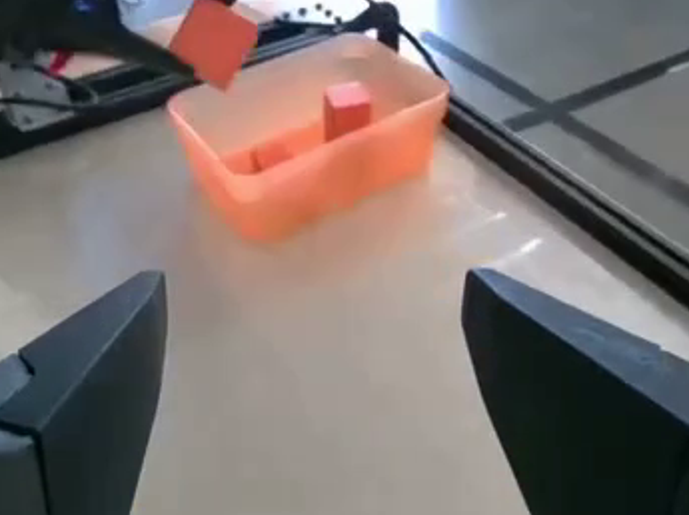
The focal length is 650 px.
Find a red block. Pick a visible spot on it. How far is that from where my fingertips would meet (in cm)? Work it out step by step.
Where the fingertips would meet: pixel (332, 302), depth ≈ 10.9 cm
Red block: pixel (214, 40), depth ≈ 27.0 cm
Forward = object depth - fingertip depth = 27.0 - 10.9 = 16.1 cm
Right of the fingertips ≈ -3.3 cm
Down from the fingertips ≈ -8.2 cm
Straight-line distance = sqrt(forward^2 + right^2 + down^2) = sqrt(16.1^2 + (-3.3)^2 + (-8.2)^2) = 18.4 cm
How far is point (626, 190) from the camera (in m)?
1.686
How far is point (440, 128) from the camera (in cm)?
54.2
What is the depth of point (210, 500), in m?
0.321
